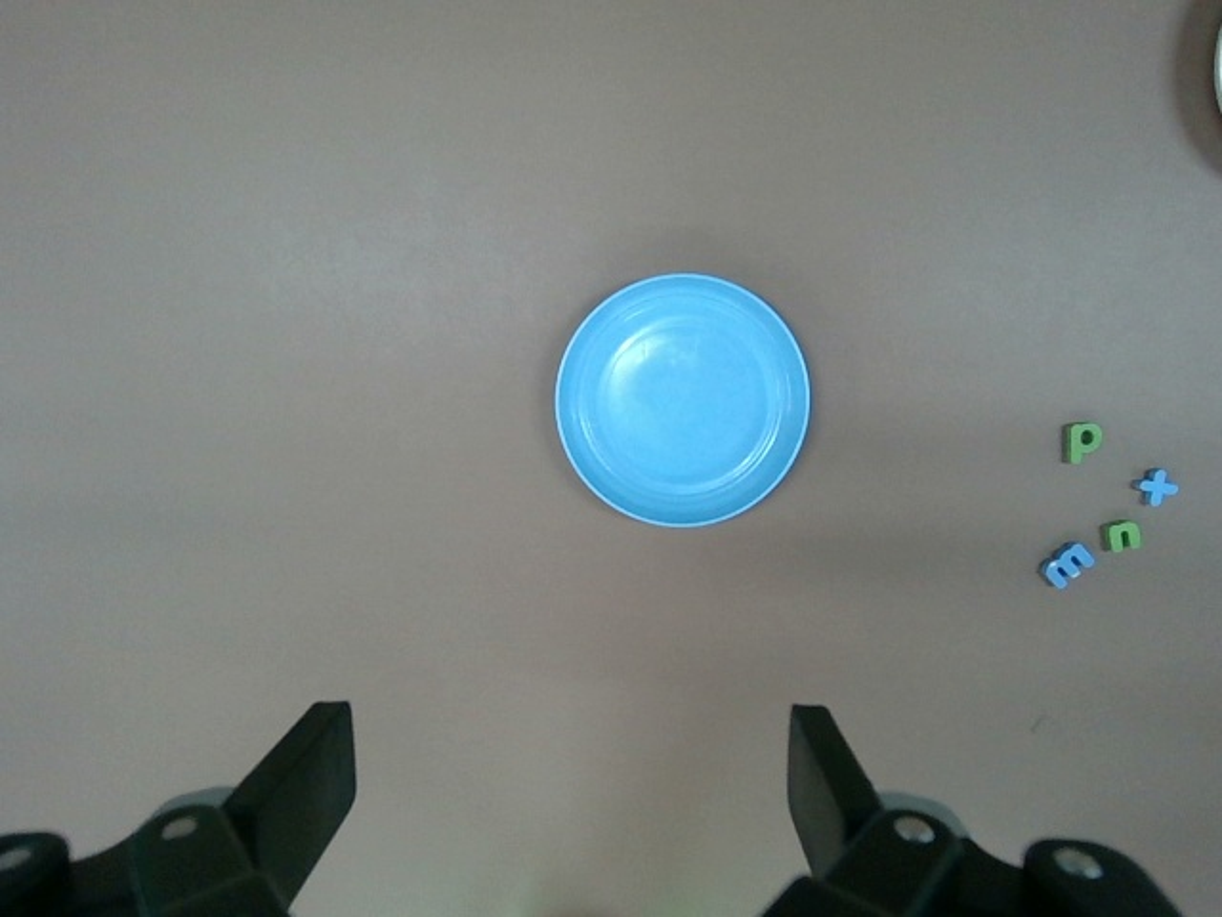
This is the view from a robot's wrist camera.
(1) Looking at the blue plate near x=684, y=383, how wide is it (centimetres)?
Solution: 20.0 cm
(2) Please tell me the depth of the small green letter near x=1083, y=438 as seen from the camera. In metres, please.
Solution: 0.598 m
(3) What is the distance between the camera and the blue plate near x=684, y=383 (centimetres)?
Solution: 60.0 cm
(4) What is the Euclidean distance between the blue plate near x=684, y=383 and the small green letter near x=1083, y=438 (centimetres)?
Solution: 32.9 cm
